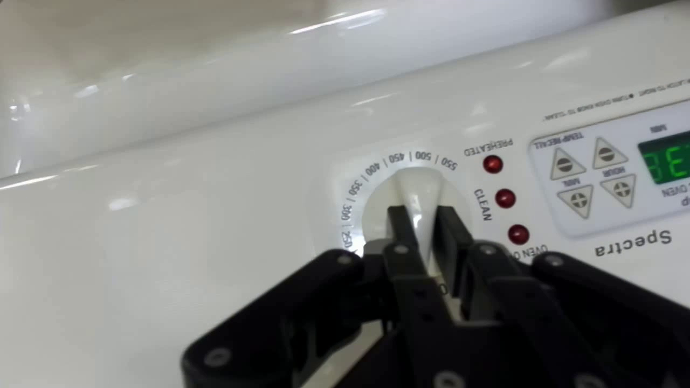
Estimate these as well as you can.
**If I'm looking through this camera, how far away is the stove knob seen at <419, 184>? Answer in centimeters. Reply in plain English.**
Around 18.5cm.

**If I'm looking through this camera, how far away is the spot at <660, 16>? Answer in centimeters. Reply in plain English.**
Around 21.2cm.

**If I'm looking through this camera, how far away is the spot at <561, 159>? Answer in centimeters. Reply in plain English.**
Around 19.4cm.

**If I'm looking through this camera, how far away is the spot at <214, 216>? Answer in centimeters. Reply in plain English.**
Around 20.4cm.

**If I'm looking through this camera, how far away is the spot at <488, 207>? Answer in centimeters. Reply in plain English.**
Around 18.9cm.

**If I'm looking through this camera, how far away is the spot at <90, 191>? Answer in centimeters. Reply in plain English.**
Around 21.6cm.

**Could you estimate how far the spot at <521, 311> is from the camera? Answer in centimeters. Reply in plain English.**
Estimated at 9.2cm.

